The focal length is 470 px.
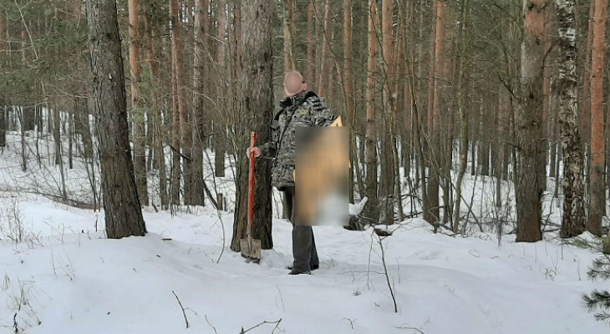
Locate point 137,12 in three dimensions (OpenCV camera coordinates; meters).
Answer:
(-3.79, -3.50, 10.62)

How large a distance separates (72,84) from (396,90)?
30.0 ft

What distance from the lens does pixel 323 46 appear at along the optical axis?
15281 mm

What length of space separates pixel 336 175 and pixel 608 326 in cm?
229

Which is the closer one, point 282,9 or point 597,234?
point 597,234

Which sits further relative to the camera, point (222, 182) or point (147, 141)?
point (222, 182)

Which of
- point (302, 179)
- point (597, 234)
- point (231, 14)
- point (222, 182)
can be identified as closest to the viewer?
point (302, 179)

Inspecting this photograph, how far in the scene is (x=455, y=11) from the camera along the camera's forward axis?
1468cm

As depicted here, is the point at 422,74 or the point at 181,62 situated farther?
the point at 422,74

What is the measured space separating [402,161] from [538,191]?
66.2ft

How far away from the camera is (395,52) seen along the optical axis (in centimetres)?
1156

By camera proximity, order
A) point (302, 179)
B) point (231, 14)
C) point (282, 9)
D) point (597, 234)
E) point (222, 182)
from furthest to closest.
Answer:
point (231, 14), point (222, 182), point (282, 9), point (597, 234), point (302, 179)

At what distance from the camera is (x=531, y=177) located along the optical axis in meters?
6.51

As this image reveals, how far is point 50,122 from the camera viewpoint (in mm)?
25375

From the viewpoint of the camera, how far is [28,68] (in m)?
10.0

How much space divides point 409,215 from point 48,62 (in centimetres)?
876

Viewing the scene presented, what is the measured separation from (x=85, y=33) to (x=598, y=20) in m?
11.1

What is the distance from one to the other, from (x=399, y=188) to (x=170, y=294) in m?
7.95

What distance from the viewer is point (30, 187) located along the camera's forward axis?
16266 mm

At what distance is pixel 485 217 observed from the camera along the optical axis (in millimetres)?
11266

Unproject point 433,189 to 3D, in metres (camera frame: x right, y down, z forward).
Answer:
(3.47, 0.60, 12.72)

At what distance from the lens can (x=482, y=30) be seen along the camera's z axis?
13.9 metres

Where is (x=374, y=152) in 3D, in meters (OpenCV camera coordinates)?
(1.63, -0.34, 10.98)
